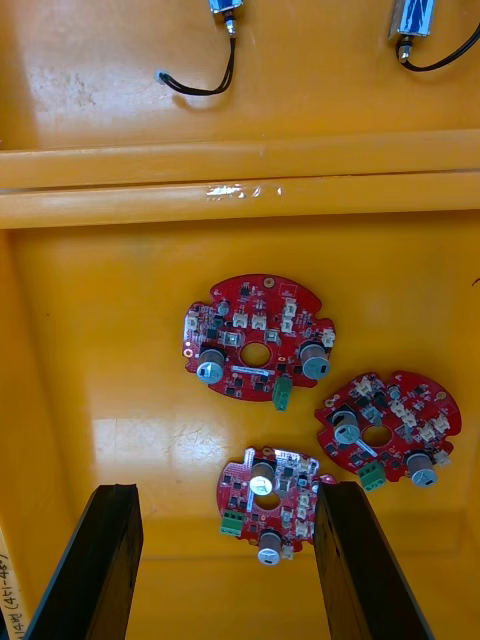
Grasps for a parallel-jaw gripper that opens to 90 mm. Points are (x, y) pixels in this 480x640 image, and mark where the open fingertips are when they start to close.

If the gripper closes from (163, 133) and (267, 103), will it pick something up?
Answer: No

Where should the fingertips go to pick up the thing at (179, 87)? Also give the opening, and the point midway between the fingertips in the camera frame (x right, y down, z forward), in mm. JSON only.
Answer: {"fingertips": [[192, 122], [195, 57]], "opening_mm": 31, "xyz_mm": [-19, -115, 204]}

